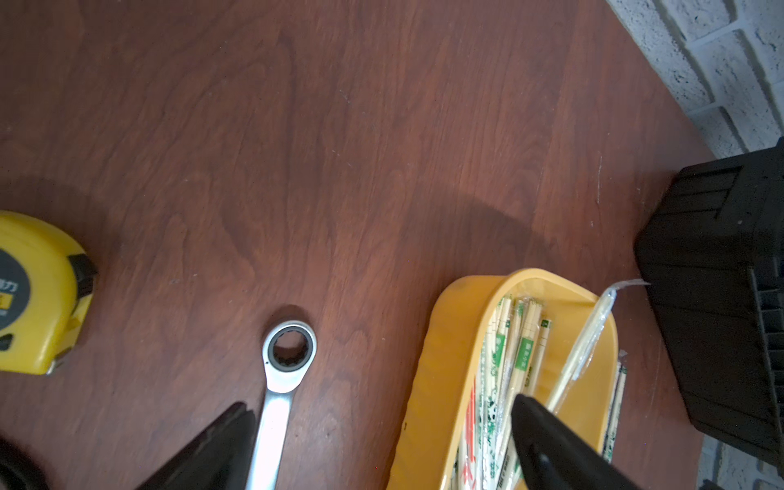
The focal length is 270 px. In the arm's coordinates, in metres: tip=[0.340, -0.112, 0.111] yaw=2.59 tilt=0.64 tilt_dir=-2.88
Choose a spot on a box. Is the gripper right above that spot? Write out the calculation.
Box: at (444, 360)
Spot straight below the gripper: (320, 327)
Error right in the image: about 0.070 m
Error up in the image: about -0.019 m
Image right, in the arm's axes = (cos(yaw), sin(yaw)) = (cos(2.59), sin(2.59)) = (-0.852, 0.524)
Image up, in the arm's axes = (-sin(yaw), cos(yaw)) = (-0.524, -0.852)
Move = error right * image right + error up * image up = 0.070 * (-0.852, 0.524) + (-0.019) * (-0.524, -0.852) = (-0.050, 0.053) m
New position = tip + move = (0.340, -0.112) + (-0.050, 0.053) = (0.290, -0.059) m
Length of the move = sqrt((-0.050)^2 + 0.053^2) = 0.073 m
Lined up (within 0.02 m)? 0.073 >= 0.02, so no
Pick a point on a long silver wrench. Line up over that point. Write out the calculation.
Long silver wrench: at (281, 381)
Spot straight below the gripper: (320, 327)
Error right in the image: about -0.026 m
Error up in the image: about -0.023 m
Image right, in the arm's axes = (cos(yaw), sin(yaw)) = (cos(2.59), sin(2.59)) = (-0.852, 0.524)
Image up, in the arm's axes = (-sin(yaw), cos(yaw)) = (-0.524, -0.852)
Move = error right * image right + error up * image up = -0.026 * (-0.852, 0.524) + (-0.023) * (-0.524, -0.852) = (0.034, 0.006) m
New position = tip + move = (0.340, -0.112) + (0.034, 0.006) = (0.374, -0.106) m
Length of the move = sqrt(0.034^2 + 0.006^2) = 0.035 m
Lined up already (within 0.02 m)? 0.035 >= 0.02, so no
